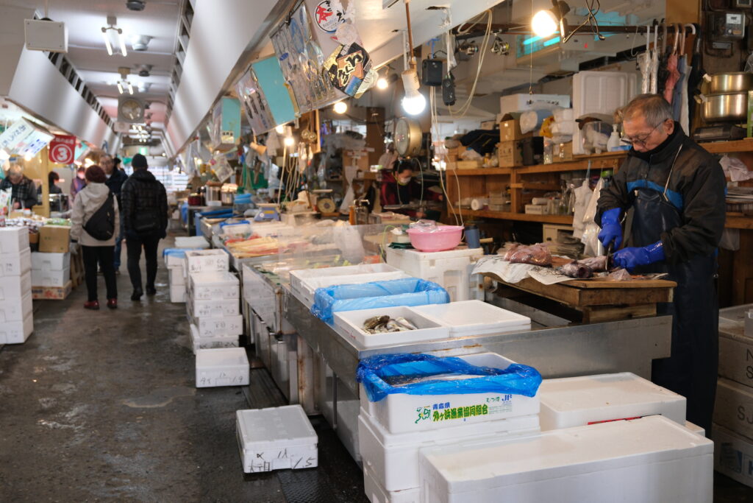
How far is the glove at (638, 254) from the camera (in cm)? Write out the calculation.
Edges: (611, 261), (664, 252)
Actual size ≈ 22.7 cm
Size in the image = √((664 − 611)² + (261 − 252)²) = 54 px
Focal length ≈ 710 px
Depth = focal length × actual size ÷ size in the image = 710 × 22.7 ÷ 54 = 298.5 cm
